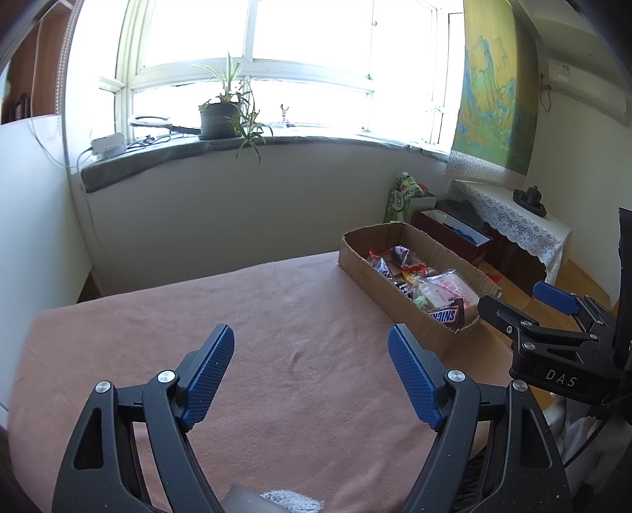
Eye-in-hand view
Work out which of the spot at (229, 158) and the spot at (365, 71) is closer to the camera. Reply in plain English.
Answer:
The spot at (229, 158) is closer to the camera.
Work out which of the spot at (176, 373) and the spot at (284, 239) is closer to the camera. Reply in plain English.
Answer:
The spot at (176, 373) is closer to the camera.
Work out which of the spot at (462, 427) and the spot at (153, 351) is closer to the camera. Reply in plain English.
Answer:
The spot at (462, 427) is closer to the camera.
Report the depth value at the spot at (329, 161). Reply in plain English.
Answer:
Maybe 79.0 cm.
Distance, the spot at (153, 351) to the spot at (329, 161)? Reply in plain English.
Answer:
Looks like 75.7 cm.
